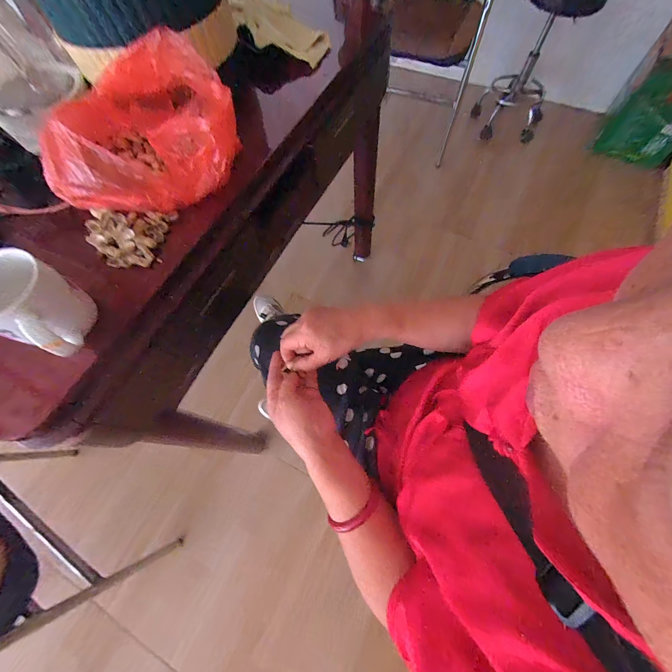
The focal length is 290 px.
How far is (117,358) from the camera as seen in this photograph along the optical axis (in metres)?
0.405

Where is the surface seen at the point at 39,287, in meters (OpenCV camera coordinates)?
(-0.283, -0.047, 0.276)

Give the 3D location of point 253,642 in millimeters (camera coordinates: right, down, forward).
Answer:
(-226, 839, 792)

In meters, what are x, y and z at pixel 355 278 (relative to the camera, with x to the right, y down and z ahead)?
(0.089, -0.268, 1.346)

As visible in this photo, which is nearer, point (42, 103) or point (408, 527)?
point (408, 527)

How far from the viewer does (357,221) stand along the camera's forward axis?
43.69 inches

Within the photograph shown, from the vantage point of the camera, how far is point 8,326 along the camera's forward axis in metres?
0.261

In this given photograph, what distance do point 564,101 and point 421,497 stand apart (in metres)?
2.232

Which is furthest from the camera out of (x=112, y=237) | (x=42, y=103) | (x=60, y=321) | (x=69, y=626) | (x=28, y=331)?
(x=69, y=626)

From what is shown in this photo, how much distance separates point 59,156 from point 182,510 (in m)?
0.987

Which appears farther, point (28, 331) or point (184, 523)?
point (184, 523)

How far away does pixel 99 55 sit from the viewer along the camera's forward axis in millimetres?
371

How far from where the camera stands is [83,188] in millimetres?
356

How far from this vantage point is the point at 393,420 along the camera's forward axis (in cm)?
40.3

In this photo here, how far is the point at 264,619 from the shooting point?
815 mm

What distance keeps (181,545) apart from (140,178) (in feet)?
3.399

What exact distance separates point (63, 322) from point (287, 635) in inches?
38.57

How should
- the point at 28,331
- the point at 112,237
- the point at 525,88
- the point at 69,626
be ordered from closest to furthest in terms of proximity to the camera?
the point at 28,331 → the point at 112,237 → the point at 69,626 → the point at 525,88

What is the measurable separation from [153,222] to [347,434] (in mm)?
397

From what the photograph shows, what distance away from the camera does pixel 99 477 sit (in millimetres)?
901

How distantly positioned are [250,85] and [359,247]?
739 mm

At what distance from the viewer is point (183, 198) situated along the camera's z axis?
375 millimetres

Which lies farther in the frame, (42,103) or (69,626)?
(69,626)
